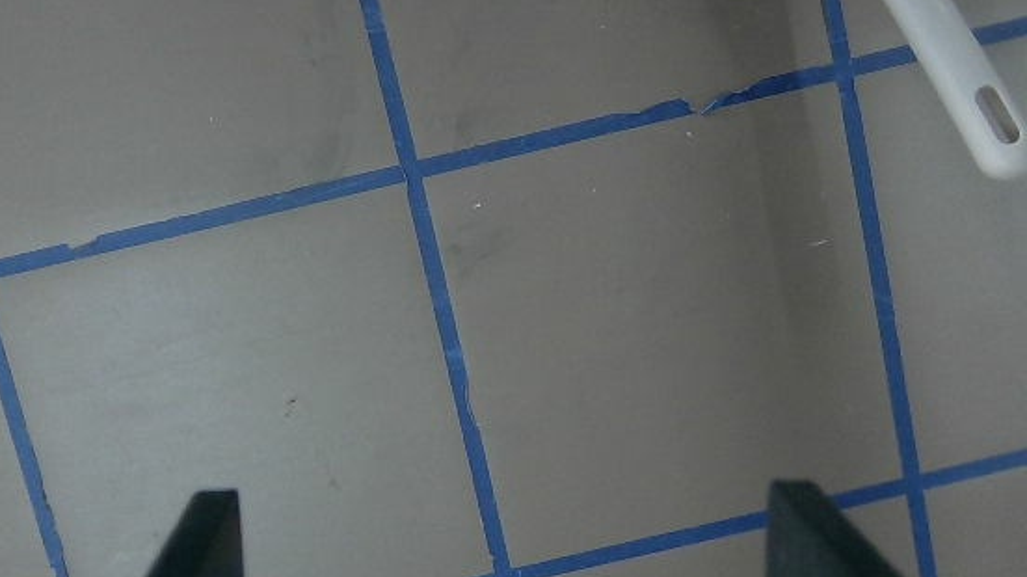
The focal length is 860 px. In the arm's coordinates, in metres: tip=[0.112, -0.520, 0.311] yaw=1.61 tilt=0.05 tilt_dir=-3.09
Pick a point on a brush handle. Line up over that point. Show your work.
Brush handle: pixel (972, 90)
Spot straight below the gripper: (460, 270)
Error right in the picture: about 0.230 m
Error up in the picture: about 0.089 m
Picture right, in the arm's axes = (cos(yaw), sin(yaw)) = (cos(1.61), sin(1.61)) = (-0.039, 0.999)
Picture up, in the arm's axes = (-sin(yaw), cos(yaw)) = (-0.999, -0.039)
Move = error right * picture right + error up * picture up = 0.230 * (-0.039, 0.999) + 0.089 * (-0.999, -0.039) = (-0.098, 0.226) m
Goal = tip + move = (0.112, -0.520) + (-0.098, 0.226) = (0.014, -0.294) m
Distance to move = sqrt((-0.098)^2 + 0.226^2) = 0.246 m
Lined up before the move (within 0.02 m)? 0.246 >= 0.02, so no
